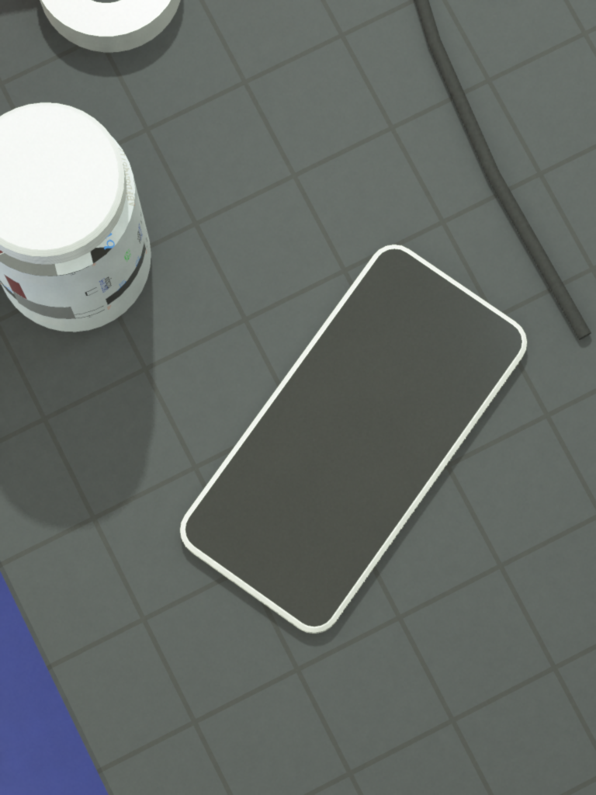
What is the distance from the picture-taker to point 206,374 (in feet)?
3.017

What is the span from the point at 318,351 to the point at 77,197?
0.142 meters

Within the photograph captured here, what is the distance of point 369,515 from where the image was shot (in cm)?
90.0

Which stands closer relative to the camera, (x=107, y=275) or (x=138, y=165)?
(x=107, y=275)

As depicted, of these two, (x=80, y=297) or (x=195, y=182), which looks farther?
(x=195, y=182)

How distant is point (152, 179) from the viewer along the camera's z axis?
936mm

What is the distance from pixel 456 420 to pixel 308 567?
0.083 meters

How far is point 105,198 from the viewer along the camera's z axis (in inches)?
32.06

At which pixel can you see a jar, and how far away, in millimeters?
(68, 220), 813 millimeters

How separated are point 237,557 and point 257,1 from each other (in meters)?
0.235

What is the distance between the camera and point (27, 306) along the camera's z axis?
89.0cm

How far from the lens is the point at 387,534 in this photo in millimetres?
898

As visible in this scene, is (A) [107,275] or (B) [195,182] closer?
(A) [107,275]

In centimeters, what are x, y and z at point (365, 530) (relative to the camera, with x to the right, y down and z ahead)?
(2.6, 5.3, 89.8)

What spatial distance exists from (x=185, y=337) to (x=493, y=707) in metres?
0.193

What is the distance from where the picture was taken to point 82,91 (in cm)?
94.3

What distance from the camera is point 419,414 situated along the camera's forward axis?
2.978 feet

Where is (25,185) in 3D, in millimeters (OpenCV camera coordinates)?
(-98, -76, 815)
